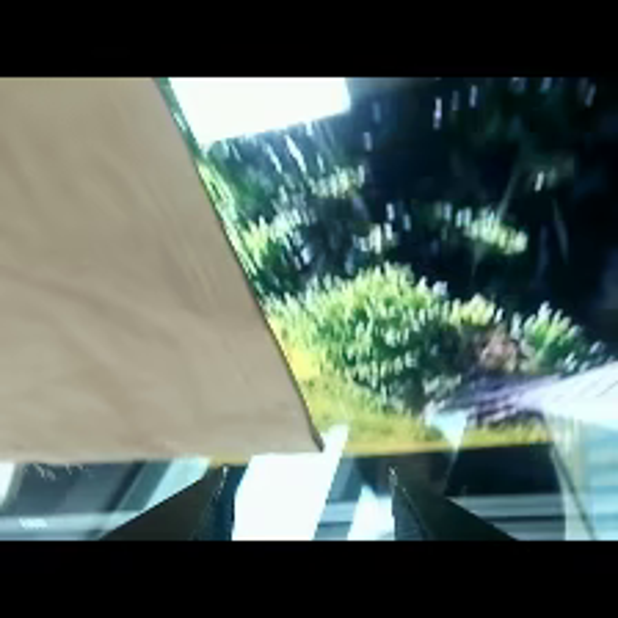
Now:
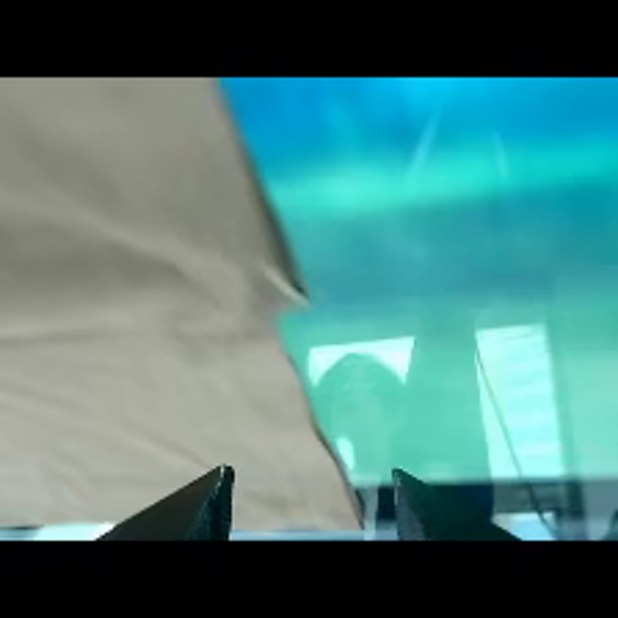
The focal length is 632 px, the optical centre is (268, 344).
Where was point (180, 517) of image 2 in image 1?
on the gripper
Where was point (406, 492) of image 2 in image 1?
on the gripper
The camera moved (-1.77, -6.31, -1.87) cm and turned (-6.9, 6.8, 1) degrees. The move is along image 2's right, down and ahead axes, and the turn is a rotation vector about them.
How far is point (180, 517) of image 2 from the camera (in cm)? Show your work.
Match in image 1: it moves with the camera, so can't triangulate
Depth ≈ 15.0 cm
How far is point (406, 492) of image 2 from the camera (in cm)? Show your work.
Match in image 1: it moves with the camera, so can't triangulate
Depth ≈ 17.4 cm
